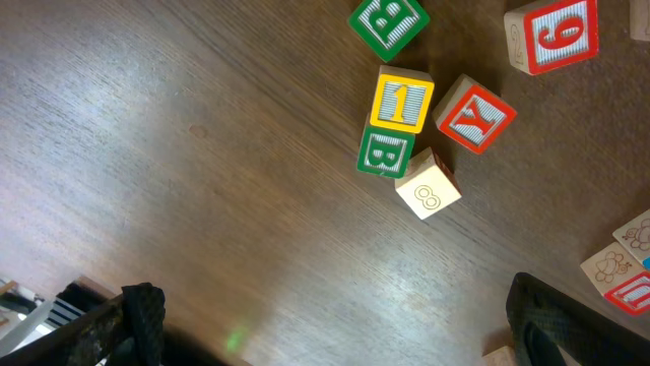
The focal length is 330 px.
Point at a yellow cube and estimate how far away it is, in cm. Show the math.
Location: (404, 85)
Endpoints: (396, 129), (408, 70)
Apparent size = sqrt((408 - 396)^2 + (129 - 70)^2) = 60 px
True size: about 3.3 cm
Distance from the camera = focal length * true size / apparent size = 330 * 3.3 / 60 = 18.1 cm
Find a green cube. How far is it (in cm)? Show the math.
Location: (387, 143)
Endpoints: (361, 147), (410, 157)
Apparent size = sqrt((410 - 361)^2 + (157 - 147)^2) = 50 px
True size: about 3.0 cm
Distance from the camera = focal length * true size / apparent size = 330 * 3.0 / 50 = 19.8 cm
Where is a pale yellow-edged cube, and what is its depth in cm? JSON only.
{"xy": [428, 186], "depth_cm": 20.6}
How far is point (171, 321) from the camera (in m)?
0.092
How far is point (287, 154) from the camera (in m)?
0.245
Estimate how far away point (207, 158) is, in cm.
26.0
